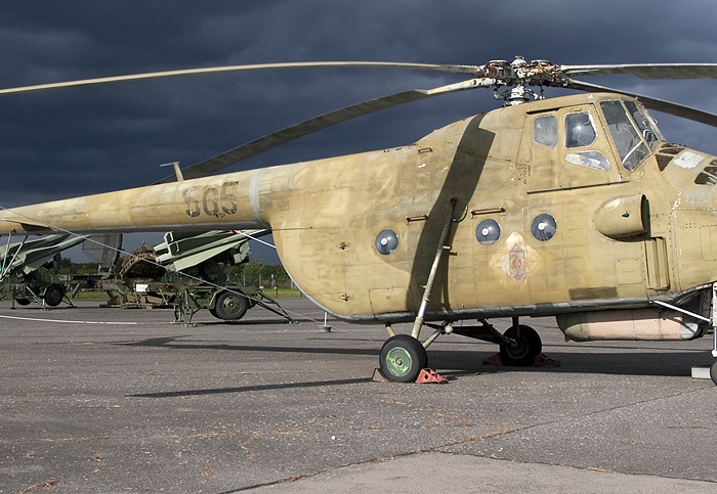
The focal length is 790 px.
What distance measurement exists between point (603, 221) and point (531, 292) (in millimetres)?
1284

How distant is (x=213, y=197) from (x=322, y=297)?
289cm

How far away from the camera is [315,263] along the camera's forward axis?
11.8 metres

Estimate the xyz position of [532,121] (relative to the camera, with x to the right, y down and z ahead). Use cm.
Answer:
(231, -168, 1053)

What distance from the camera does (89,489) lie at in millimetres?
4791

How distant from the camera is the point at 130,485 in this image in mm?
4884

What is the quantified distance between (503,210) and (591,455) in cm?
511

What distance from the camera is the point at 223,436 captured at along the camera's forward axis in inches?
260

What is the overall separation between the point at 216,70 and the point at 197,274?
19959 millimetres

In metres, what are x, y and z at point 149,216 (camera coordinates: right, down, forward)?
(-3.72, -0.55, 14.01)

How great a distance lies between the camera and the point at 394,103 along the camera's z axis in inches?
423

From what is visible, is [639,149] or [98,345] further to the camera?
[98,345]

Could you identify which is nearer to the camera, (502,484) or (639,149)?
(502,484)

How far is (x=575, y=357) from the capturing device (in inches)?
563

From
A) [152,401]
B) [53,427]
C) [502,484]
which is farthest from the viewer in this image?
[152,401]

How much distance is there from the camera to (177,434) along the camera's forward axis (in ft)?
21.9

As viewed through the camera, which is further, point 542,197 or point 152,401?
point 542,197

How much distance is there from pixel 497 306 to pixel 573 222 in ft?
4.85

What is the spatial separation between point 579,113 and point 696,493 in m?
6.38

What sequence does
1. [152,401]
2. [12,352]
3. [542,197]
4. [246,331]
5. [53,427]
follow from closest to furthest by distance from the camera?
[53,427] → [152,401] → [542,197] → [12,352] → [246,331]

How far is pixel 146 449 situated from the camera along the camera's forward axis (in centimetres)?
602

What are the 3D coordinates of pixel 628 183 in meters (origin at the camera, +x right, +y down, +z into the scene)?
(3.33, -0.79, 9.81)

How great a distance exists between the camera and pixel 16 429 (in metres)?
6.93
